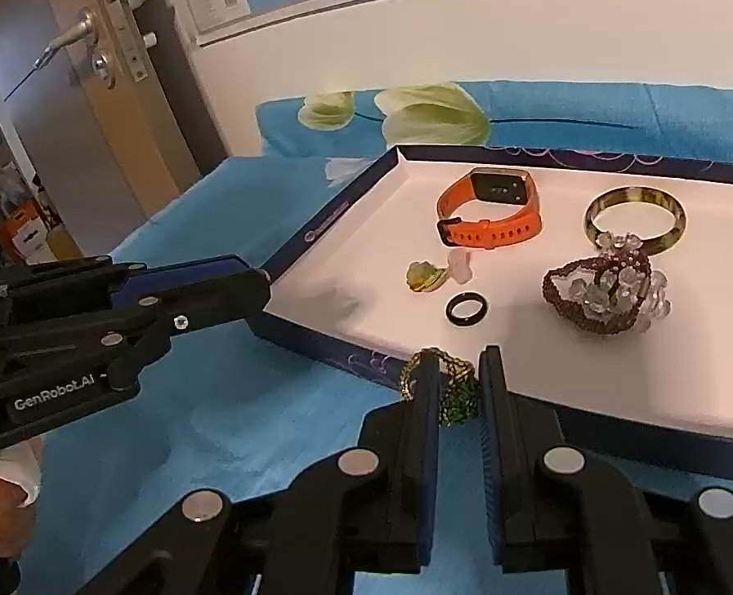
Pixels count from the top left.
**Question:** Farther one, the surface at (587, 272) or the surface at (376, 151)?
**Answer:** surface at (376, 151)

**Question:** The surface at (693, 295) and the surface at (232, 249): which is further from the camera?
**Answer:** surface at (232, 249)

**Question:** which of the surface at (676, 16) and the surface at (530, 472) does the camera see from farther away
**Answer:** surface at (676, 16)

**Question:** Find the depth of the surface at (266, 264). Measure in cm. Number only.
**Answer:** 31.4

